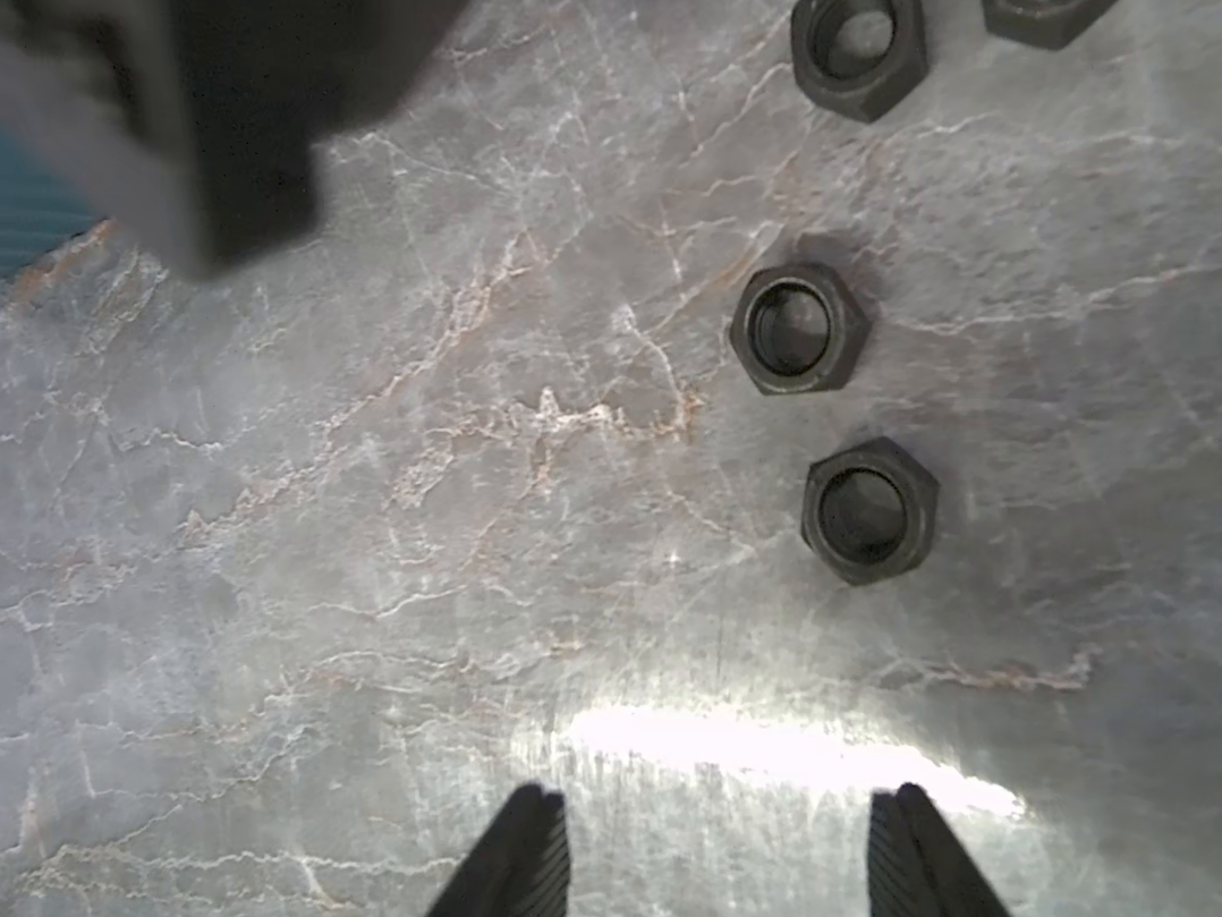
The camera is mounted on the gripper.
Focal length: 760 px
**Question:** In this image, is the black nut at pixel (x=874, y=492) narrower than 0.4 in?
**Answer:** No

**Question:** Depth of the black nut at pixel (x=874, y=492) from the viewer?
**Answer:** Close to 12.9 cm.

